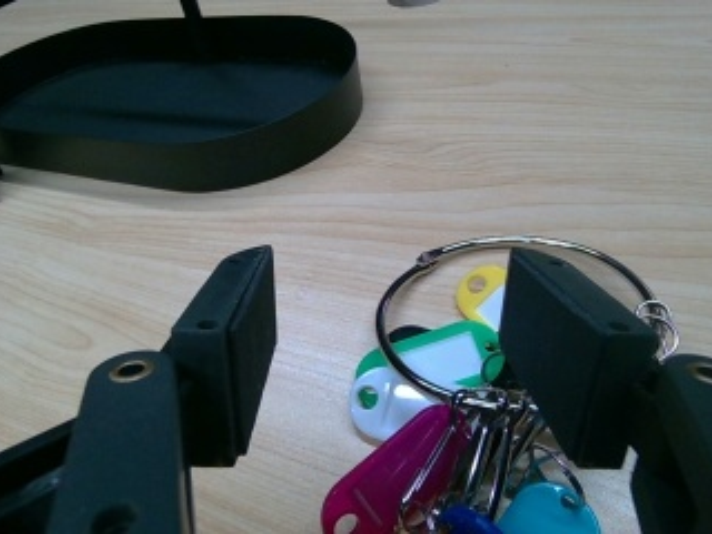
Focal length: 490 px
Q: The black tray located at column 216, row 156 is how far from the camera (m)?
A: 0.234 m
Q: How far off is point column 172, row 352 from whoever took this picture (m)?
A: 0.072 m
Q: Which is nearer in depth, point column 1, row 341 or the coloured key tags located at column 414, row 390?
A: the coloured key tags located at column 414, row 390
